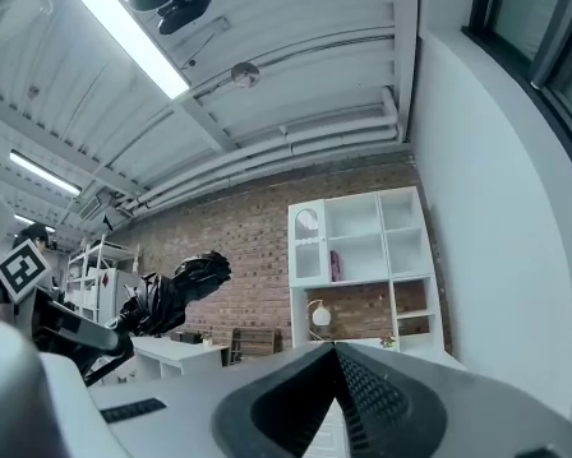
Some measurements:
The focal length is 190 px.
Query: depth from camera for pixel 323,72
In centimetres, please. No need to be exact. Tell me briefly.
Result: Seen from the camera, pixel 323,72 lies at a depth of 145 cm.
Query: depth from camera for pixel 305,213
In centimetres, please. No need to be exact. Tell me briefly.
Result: Seen from the camera, pixel 305,213 lies at a depth of 152 cm.
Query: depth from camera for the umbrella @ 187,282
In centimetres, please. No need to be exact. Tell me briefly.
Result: Seen from the camera, the umbrella @ 187,282 lies at a depth of 34 cm.
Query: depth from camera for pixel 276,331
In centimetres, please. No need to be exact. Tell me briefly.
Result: Seen from the camera, pixel 276,331 lies at a depth of 157 cm.
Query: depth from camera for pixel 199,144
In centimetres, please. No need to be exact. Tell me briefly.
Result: Seen from the camera, pixel 199,144 lies at a depth of 235 cm.
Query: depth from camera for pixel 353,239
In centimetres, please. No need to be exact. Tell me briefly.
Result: Seen from the camera, pixel 353,239 lies at a depth of 133 cm.
